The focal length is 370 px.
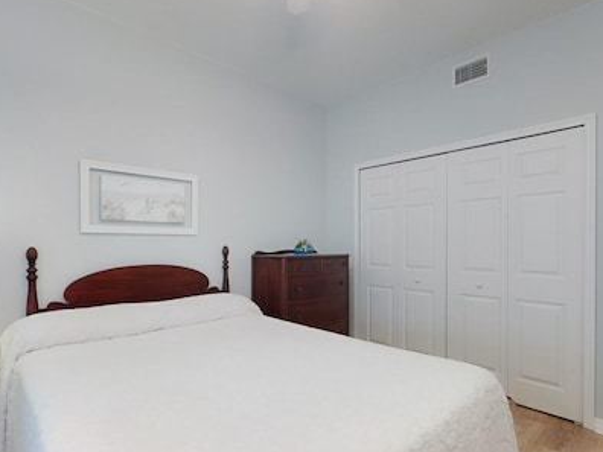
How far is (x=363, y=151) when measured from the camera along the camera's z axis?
12.3 feet

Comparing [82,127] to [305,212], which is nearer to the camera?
[82,127]

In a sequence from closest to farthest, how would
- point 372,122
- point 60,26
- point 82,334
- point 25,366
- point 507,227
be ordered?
point 25,366 → point 82,334 → point 60,26 → point 507,227 → point 372,122

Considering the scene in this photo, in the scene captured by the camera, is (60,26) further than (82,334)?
Yes

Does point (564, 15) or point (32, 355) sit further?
point (564, 15)

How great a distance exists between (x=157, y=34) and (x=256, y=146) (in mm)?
1137

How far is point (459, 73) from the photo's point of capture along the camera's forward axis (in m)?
3.12

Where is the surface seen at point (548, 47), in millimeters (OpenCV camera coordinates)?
(1671, -1196, 2709)

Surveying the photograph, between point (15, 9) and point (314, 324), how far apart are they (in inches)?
117

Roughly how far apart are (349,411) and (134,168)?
2.17 metres

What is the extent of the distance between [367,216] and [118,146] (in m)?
2.30

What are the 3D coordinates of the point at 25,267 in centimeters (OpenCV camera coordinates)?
(-165, 25, 210)

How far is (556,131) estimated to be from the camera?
2667mm

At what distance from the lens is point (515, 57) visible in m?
2.85

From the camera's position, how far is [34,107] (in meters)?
2.18

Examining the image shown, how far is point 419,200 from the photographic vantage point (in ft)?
11.0

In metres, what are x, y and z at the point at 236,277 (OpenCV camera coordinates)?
(-0.57, 0.46, 3.14)

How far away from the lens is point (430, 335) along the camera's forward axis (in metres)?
3.22

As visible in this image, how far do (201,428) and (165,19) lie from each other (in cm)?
256

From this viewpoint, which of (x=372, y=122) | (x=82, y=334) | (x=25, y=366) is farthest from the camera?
(x=372, y=122)

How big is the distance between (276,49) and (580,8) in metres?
2.02

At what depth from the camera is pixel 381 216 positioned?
3.61 meters

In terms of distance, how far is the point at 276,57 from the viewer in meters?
3.05
